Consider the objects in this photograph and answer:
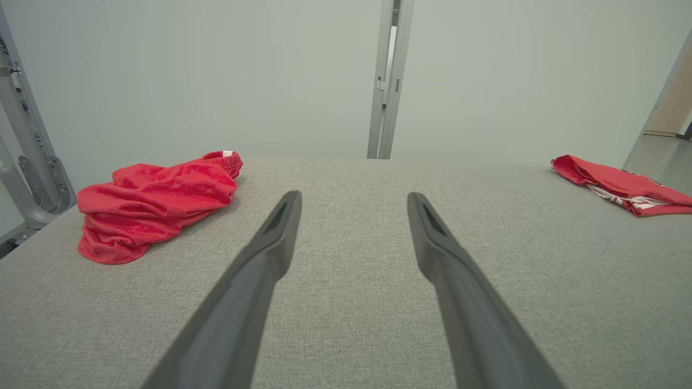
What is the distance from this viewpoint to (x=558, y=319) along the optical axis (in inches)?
9.18

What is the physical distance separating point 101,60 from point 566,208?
1.114m

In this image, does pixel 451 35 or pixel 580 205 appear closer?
pixel 580 205

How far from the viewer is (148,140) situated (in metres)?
0.795

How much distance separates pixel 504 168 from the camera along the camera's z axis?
1.750ft

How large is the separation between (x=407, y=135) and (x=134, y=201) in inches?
28.82

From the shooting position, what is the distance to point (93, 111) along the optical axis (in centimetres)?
74.0

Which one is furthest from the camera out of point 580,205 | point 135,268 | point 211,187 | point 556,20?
point 556,20

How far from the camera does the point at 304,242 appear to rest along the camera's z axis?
292mm

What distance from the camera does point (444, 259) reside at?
0.076 metres

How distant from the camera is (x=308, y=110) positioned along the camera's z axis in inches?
31.21

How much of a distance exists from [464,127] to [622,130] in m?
0.606

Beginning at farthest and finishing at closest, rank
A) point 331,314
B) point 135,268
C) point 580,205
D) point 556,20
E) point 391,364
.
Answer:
point 556,20 → point 580,205 → point 135,268 → point 331,314 → point 391,364

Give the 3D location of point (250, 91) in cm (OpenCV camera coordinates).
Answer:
(-27.7, -27.2, 75.4)

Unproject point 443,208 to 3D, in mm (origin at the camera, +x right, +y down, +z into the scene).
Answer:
(137, 33, 369)

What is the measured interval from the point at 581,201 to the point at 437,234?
496mm

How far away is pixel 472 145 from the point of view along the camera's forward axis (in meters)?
0.877

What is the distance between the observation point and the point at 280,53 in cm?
71.6

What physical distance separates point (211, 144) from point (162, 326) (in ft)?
2.334

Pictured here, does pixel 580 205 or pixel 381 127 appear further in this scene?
pixel 381 127

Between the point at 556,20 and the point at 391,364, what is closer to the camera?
the point at 391,364

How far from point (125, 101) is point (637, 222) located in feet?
3.874

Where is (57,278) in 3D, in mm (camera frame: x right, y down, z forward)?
(-277, 90, 235)
